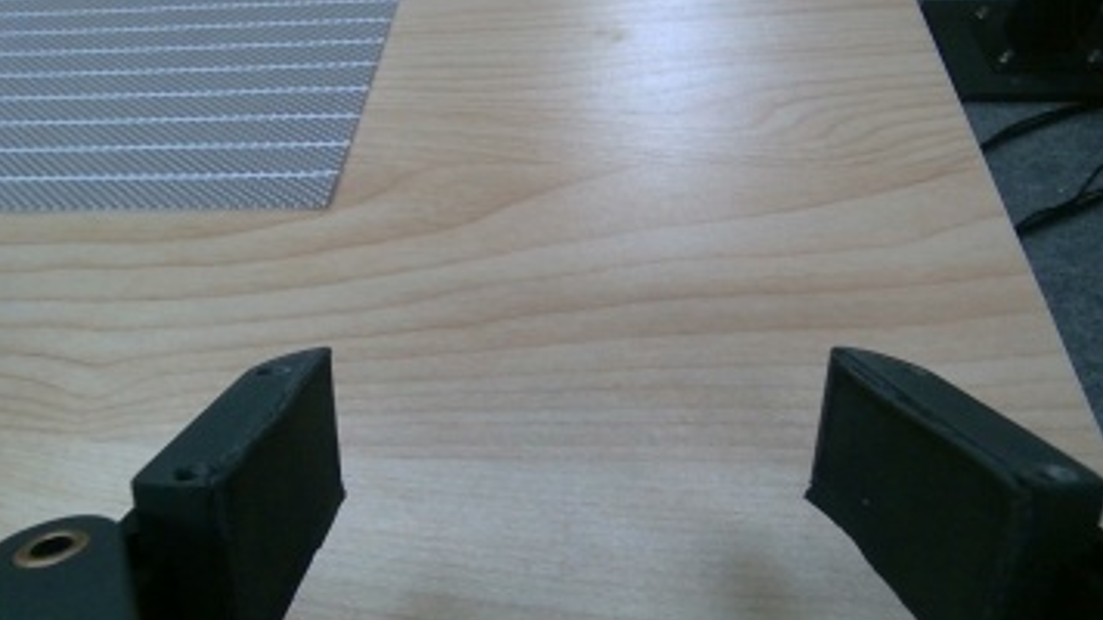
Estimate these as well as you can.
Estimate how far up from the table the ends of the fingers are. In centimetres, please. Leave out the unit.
2.7
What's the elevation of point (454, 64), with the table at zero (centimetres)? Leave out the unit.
0.0
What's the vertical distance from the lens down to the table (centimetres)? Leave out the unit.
12.5
